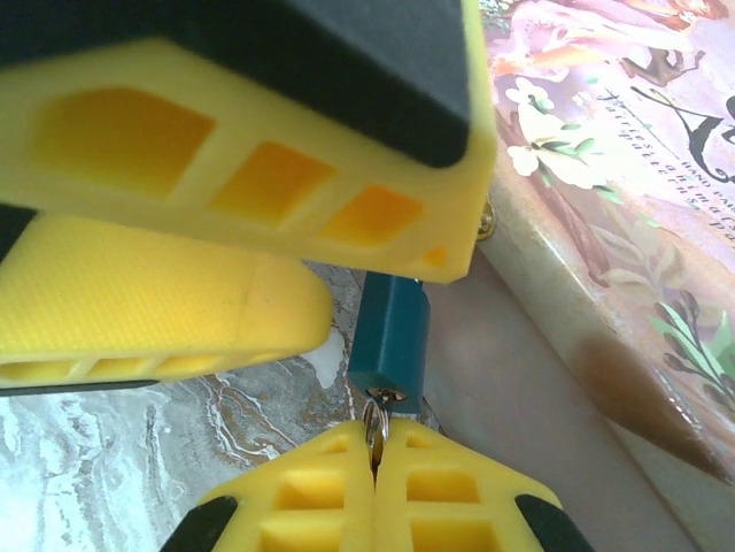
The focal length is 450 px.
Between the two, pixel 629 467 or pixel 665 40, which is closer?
pixel 629 467

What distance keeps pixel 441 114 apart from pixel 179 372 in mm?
73

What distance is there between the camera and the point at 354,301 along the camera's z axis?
0.166 metres

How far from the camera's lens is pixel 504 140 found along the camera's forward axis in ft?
0.323

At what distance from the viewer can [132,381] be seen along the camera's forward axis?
85 mm

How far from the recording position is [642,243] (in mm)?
92

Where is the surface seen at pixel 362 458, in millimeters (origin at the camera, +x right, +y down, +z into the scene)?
(-1, 31, 76)

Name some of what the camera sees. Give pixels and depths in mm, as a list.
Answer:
- key [376,424]: 88 mm
- padlock [389,334]: 85 mm

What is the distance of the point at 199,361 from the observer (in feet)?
0.275

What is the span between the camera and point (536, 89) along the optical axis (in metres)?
0.112

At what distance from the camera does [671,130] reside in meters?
0.117

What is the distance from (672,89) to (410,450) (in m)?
0.128

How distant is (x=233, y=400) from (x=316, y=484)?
0.074 m

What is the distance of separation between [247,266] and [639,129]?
0.103 metres

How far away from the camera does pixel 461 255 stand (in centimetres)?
5.8

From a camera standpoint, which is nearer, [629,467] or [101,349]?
[101,349]

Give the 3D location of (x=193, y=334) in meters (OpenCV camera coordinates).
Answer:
(-0.029, 0.010, 0.075)

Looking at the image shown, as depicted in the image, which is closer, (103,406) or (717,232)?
(717,232)
